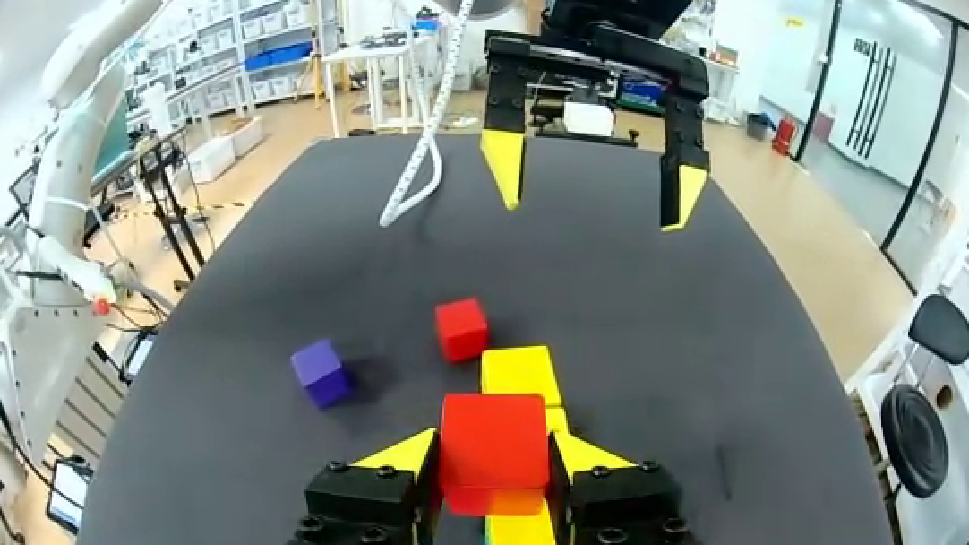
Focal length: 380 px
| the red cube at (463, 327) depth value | 25.6 centimetres |
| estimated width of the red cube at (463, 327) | 3.4 centimetres |
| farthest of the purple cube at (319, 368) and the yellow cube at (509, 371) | the purple cube |
